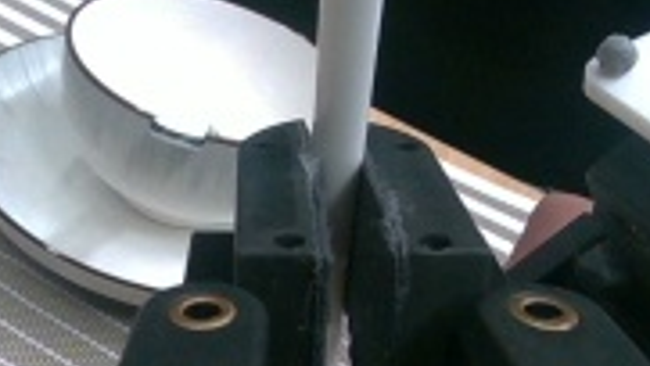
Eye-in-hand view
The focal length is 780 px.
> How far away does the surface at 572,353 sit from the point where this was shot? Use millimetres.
69 mm
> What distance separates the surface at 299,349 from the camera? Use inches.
3.2 in
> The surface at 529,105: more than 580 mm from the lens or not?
yes
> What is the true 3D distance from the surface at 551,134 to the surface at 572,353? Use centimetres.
128.1 cm
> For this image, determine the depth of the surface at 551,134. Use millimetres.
1300 mm
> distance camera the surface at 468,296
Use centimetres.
8.0 cm
